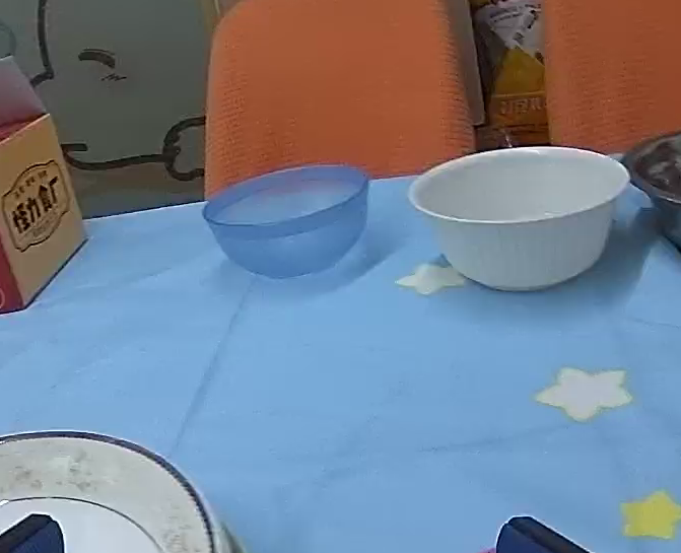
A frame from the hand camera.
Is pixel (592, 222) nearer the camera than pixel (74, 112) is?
Yes

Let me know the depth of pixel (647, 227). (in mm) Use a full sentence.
The camera sees pixel (647, 227) at a depth of 410 mm.

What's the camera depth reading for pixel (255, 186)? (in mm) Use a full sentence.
Pixel (255, 186) lies at roughly 486 mm from the camera.

